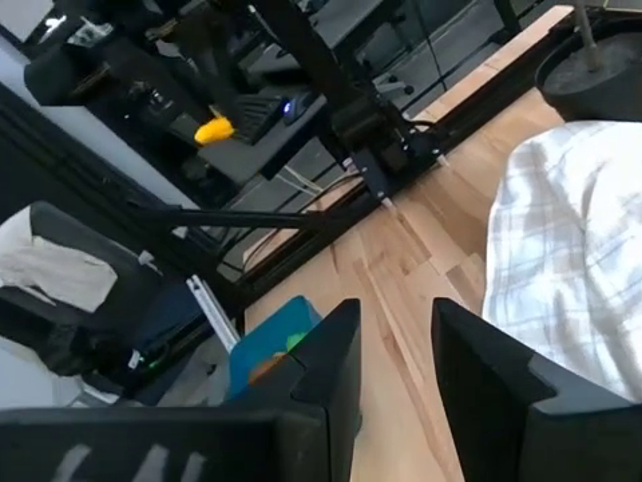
<question>Tell me which way, left or right, the TCP should go for the white checked cloth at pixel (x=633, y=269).</question>
<answer>Right.</answer>
<question>The white checked cloth: how far in front of the fingers, along the direction the hand points?</question>
<answer>Approximately 23.4 centimeters.</answer>
